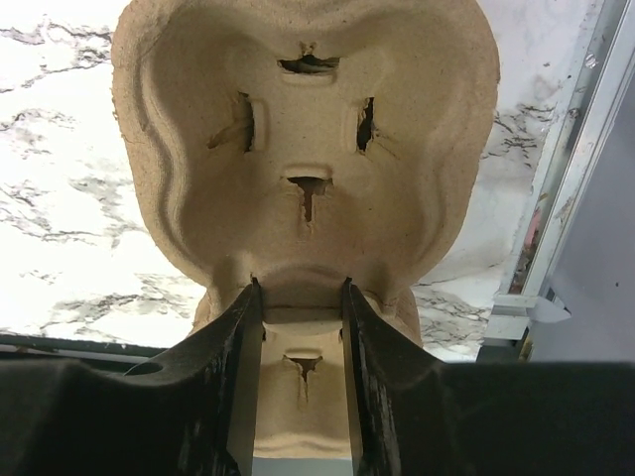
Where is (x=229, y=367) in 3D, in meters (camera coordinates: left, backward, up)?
(0.021, -0.091, -0.030)

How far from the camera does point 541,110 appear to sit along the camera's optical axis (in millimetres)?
171

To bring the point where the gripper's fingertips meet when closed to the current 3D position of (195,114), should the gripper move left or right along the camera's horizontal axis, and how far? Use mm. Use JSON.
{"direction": "left", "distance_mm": 32}

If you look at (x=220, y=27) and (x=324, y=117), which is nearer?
(x=220, y=27)

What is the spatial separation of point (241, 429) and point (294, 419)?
10.2cm

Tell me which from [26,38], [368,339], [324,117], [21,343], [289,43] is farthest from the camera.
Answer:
[21,343]

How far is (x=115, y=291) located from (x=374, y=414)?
0.782 feet

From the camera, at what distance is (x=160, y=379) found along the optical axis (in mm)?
62

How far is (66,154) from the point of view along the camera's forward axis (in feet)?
0.681

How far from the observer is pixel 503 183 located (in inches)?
7.53

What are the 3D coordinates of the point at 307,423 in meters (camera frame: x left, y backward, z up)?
(0.007, -0.196, -0.093)

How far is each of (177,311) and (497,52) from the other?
0.240 meters

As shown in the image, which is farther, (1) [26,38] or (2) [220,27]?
(1) [26,38]

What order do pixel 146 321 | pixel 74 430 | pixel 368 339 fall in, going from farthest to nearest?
pixel 146 321, pixel 368 339, pixel 74 430

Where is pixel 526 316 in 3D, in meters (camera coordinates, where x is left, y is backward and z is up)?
(-0.141, -0.264, -0.052)

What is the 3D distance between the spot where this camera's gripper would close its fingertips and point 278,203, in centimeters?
3.5

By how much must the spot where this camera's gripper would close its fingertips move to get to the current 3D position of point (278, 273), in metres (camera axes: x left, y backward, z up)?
(0.009, 0.012, 0.008)

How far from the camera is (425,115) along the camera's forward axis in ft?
0.379

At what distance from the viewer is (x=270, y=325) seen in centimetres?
14.7

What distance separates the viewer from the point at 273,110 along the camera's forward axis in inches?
5.68

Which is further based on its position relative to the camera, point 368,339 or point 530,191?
point 530,191

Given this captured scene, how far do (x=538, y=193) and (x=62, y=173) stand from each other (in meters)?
0.263

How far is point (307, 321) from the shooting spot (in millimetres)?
145

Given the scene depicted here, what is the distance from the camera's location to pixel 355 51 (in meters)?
0.124

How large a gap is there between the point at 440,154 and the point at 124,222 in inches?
7.49

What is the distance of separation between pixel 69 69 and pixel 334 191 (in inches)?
5.60

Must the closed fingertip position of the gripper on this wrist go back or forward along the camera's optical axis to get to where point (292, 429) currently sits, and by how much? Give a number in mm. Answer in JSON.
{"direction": "forward", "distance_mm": 44}
